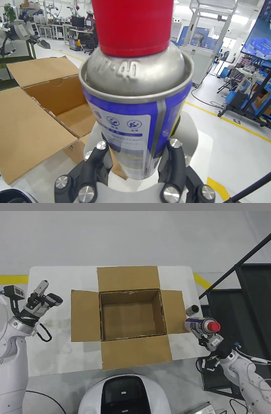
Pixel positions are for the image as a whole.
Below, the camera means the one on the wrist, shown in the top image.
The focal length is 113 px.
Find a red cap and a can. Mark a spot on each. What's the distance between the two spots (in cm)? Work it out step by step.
Red cap: at (131, 23), depth ≈ 4.1 cm
Can: at (138, 111), depth ≈ 5.4 cm
Difference in the image plane ≈ 3.2 cm
Depth difference = 5.4 - 4.1 = 1.3 cm
Distance = √(difference in the image plane² + depth difference²) = √(3.2² + 1.3²) = 3.5 cm
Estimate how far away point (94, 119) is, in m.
0.499
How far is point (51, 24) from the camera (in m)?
4.407
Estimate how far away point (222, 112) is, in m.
1.927
